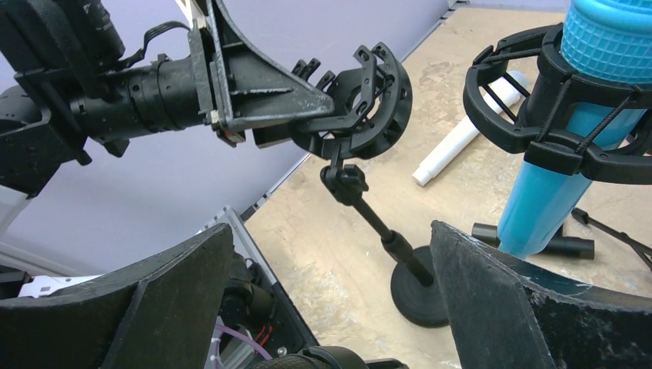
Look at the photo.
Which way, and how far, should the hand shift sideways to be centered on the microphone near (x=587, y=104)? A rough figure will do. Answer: 10 cm right, approximately.
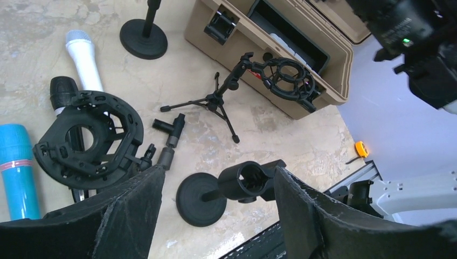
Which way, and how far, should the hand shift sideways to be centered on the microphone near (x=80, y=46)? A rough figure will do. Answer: 28 cm left, approximately.
